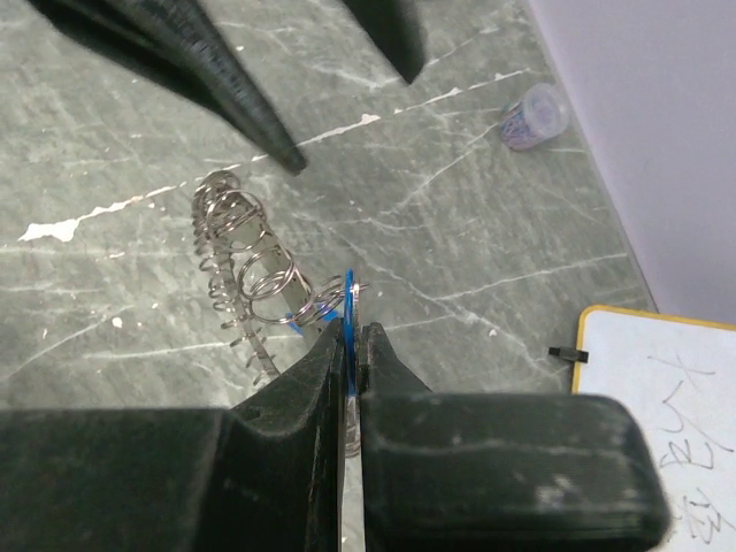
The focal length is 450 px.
### Work out whether the point at <675, 280> or the point at <178, 113> is the more distant one.
the point at <675, 280>

### Which sits further from the lens, the point at <661, 92> or the point at <55, 166>?
the point at <661, 92>

### Estimate the camera's range to the point at <90, 146>.
353 millimetres

### How much distance separates the camera from the point at <101, 139>?
357 millimetres

### Could you estimate how far the point at <468, 344> is from the camera?
480 millimetres

